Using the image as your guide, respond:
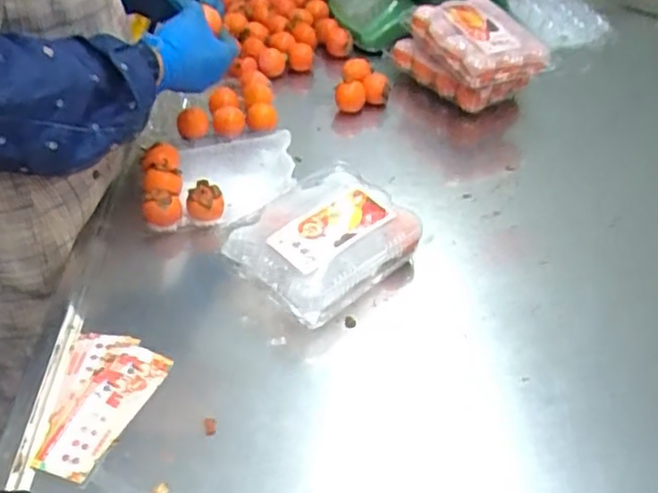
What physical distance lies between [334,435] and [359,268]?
17.4 cm

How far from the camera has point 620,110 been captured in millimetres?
1320

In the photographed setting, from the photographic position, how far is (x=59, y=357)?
2.056 feet

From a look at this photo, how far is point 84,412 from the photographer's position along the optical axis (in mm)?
583

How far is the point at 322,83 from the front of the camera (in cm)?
109.0

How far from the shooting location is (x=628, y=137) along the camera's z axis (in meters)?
1.386

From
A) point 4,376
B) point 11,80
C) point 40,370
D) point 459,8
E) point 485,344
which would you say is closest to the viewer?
point 11,80

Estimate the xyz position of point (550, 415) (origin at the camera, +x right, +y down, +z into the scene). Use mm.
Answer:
(202, 154, 605)

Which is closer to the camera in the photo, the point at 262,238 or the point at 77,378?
the point at 77,378

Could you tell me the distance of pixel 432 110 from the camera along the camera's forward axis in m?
1.027

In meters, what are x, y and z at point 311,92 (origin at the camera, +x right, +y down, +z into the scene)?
(-0.028, -0.251, 1.079)

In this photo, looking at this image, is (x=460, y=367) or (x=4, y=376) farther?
(x=4, y=376)

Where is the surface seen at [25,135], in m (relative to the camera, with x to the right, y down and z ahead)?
(-0.252, -0.092, 0.550)

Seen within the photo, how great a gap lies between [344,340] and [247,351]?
101 millimetres

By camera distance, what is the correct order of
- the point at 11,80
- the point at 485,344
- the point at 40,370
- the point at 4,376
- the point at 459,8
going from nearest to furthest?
1. the point at 11,80
2. the point at 40,370
3. the point at 485,344
4. the point at 4,376
5. the point at 459,8

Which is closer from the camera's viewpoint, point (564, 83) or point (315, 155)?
point (315, 155)

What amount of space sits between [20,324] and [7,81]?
300 millimetres

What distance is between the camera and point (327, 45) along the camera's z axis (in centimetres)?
109.6

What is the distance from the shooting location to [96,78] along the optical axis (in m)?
0.588

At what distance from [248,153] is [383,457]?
43.8 cm

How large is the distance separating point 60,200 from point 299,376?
0.300 m

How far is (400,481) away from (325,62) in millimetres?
701

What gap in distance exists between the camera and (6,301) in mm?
701
